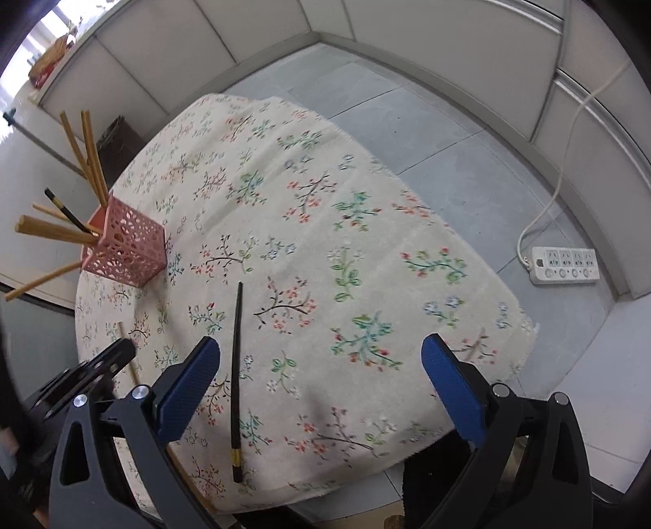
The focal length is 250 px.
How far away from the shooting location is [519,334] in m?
0.148

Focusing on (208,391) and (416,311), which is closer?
(416,311)

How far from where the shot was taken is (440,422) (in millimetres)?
146

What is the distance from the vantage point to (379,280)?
0.192m

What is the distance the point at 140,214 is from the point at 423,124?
2.171 feet

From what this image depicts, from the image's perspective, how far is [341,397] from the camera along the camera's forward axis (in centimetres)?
17.2

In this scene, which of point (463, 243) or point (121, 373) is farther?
point (121, 373)

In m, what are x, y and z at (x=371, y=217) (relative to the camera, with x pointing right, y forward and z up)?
(0.043, 0.209, 0.045)

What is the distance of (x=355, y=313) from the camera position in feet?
0.622

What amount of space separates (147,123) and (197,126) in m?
0.906

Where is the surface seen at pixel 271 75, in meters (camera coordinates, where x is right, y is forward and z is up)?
(-0.222, 0.858, 0.868)

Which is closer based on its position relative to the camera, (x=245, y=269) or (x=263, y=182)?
(x=245, y=269)

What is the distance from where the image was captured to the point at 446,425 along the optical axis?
14.5cm

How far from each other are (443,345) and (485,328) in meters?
0.094

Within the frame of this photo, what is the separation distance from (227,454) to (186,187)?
33.8cm

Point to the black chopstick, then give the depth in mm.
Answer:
(237, 366), 203 mm

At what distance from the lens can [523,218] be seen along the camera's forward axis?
403 mm

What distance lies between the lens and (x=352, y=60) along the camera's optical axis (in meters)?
0.741
